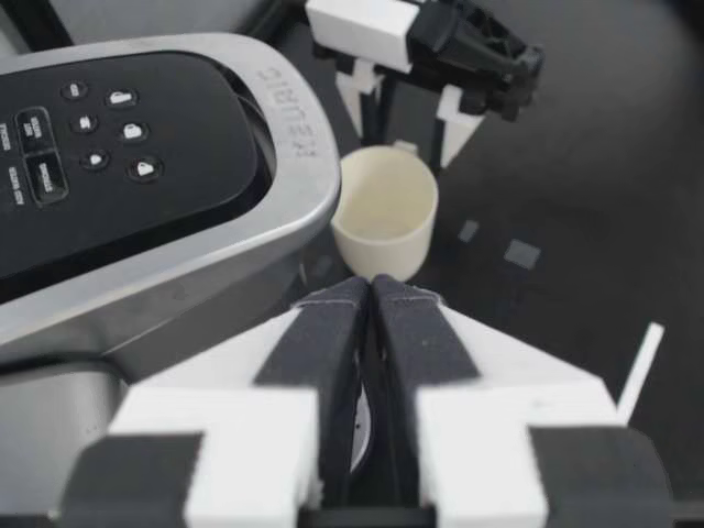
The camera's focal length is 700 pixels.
The depth of the spot at pixel (95,63) is 23.7 cm.
The spot at pixel (293,134) appears at a camera distance of 23.7 cm.
The spot at pixel (31,230) lies at roughly 20.3 cm from the camera.
The distance from the camera to the spot at pixel (101,394) is 21.2 cm.
As the crow flies, the spot at pixel (293,134) to the spot at pixel (101,394) is 10.3 cm.
The spot at pixel (290,147) is at a depth of 23.4 cm.
The spot at pixel (213,154) sits 22.4 cm from the camera.
Looking through the camera, the spot at pixel (68,307) is about 19.8 cm away.
